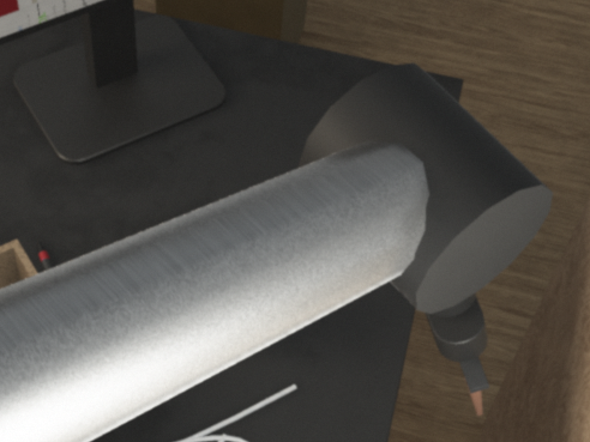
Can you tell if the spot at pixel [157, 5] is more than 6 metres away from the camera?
No.
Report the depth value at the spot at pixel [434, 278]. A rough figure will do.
0.7 metres.
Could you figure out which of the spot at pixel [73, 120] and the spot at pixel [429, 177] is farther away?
The spot at pixel [73, 120].
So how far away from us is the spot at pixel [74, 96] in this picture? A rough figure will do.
1.3 metres.
